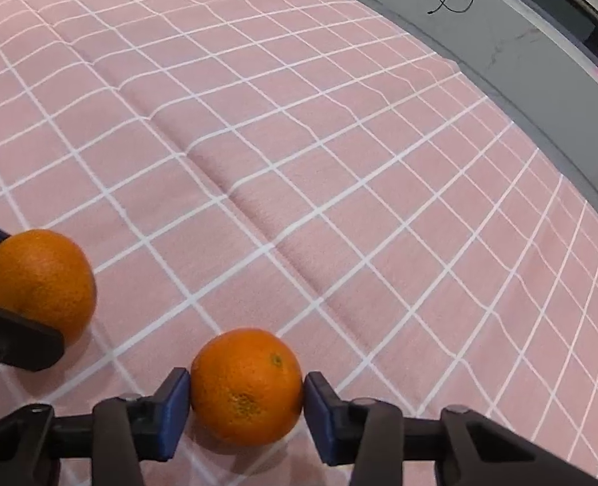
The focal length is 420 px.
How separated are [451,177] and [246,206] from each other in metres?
0.17

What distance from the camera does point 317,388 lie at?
0.13m

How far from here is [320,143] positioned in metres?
0.29

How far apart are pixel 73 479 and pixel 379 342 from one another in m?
0.16

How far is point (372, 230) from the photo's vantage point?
0.26 metres

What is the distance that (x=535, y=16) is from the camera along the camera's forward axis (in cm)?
127.6

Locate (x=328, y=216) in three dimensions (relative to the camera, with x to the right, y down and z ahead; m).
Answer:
(0.018, -0.015, 0.252)

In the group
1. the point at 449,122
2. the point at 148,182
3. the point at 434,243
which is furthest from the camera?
the point at 449,122

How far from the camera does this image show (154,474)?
15.2 centimetres

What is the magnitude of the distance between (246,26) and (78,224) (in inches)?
9.79

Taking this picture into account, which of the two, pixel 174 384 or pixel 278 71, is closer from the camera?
pixel 174 384

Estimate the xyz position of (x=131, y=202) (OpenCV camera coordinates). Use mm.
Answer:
(-89, -23, 218)

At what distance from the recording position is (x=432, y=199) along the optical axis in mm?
292

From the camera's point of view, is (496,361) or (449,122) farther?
(449,122)

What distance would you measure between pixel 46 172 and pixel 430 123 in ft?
0.97

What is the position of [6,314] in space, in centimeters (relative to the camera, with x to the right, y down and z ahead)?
(-8.5, 2.0, 10.3)

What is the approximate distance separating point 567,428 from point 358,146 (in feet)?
0.80

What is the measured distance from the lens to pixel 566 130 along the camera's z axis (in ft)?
4.23

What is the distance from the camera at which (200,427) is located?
16.9cm

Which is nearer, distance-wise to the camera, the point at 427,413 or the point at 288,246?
the point at 427,413

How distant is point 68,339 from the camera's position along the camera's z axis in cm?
13.4

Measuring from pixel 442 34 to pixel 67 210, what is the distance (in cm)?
161.2

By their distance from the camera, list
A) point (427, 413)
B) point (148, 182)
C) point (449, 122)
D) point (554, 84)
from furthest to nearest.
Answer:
point (554, 84) → point (449, 122) → point (148, 182) → point (427, 413)
